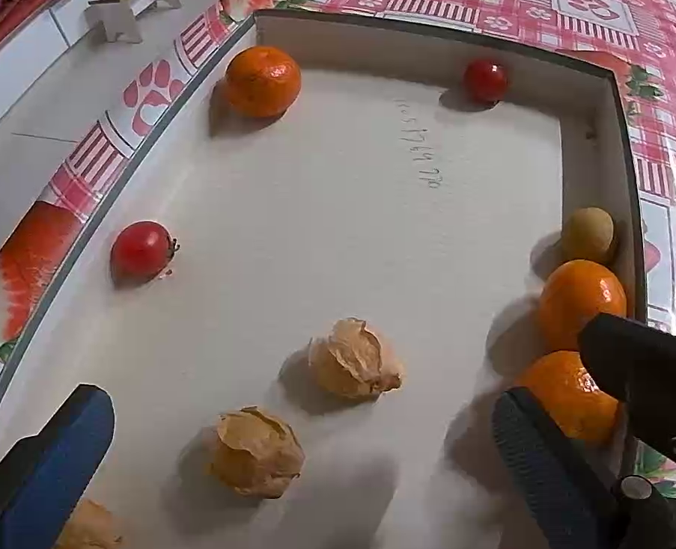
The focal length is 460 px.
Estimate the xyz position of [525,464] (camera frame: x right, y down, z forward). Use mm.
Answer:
(40, 40, 85)

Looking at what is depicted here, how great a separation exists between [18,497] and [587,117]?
27.8cm

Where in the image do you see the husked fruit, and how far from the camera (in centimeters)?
(88, 540), 11.6 centimeters

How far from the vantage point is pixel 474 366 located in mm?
161

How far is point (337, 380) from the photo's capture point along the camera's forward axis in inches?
5.67

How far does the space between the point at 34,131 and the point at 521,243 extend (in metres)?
1.408

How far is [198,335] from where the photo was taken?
0.174 metres

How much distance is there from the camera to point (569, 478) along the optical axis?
0.068m

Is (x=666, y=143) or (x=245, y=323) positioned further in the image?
(x=666, y=143)

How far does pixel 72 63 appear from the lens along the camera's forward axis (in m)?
1.267

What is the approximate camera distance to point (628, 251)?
0.150 metres

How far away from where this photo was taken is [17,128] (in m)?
1.127

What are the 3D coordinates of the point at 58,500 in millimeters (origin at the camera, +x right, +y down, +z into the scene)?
(-54, 46, 72)

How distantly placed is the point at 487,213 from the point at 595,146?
8.0cm

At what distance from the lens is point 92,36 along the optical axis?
1.303 metres

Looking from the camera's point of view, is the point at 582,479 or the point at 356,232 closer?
the point at 582,479

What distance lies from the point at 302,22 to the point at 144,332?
0.187 meters

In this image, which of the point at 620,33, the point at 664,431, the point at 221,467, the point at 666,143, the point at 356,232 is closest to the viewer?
the point at 664,431
